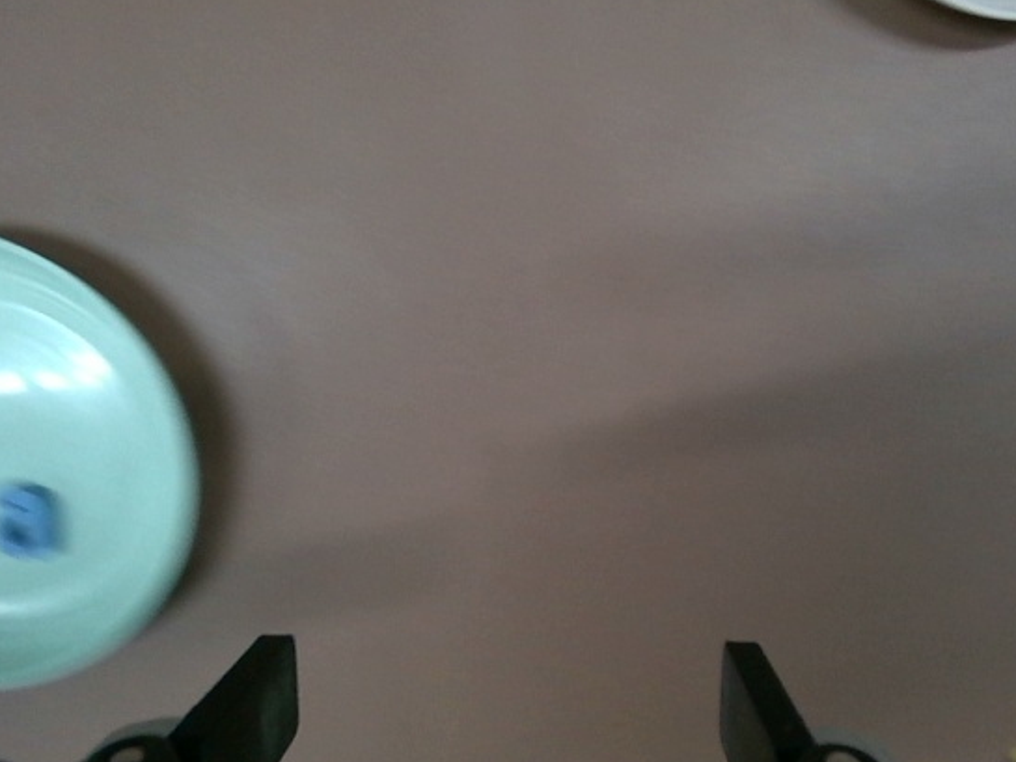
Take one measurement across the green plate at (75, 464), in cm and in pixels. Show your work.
Real size ≈ 17.2 cm
Opposite edges: (76, 278), (76, 667)
Size in the image = 667 - 278 = 389 px
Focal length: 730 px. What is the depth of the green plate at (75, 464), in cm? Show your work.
Distance from the camera = focal length * real size / size in the image = 730 * 17.2 / 389 = 32.3 cm
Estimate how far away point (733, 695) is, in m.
0.138
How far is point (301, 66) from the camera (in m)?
0.304
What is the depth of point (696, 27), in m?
0.311
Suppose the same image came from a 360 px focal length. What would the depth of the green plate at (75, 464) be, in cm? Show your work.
Distance from the camera = focal length * real size / size in the image = 360 * 17.2 / 389 = 15.9 cm
